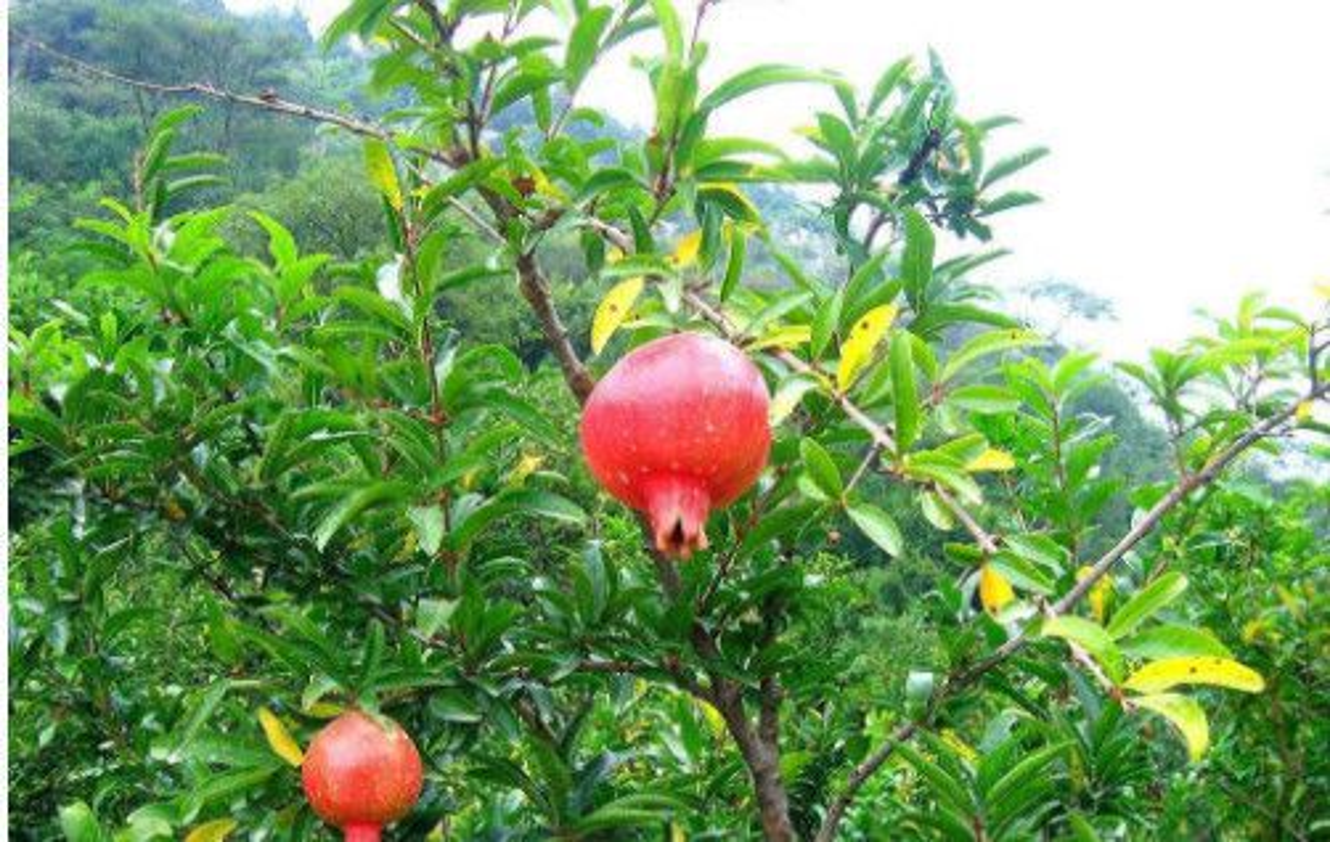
Query: Planning a pinch grasp on the red pomegranate at column 679, row 432: how wide is it? Roughly is fine.
Result: approximately 9 cm
Query: Compute the real length of the yellow leaf at column 1196, row 673. Roughly is fine.
Result: approximately 6 cm
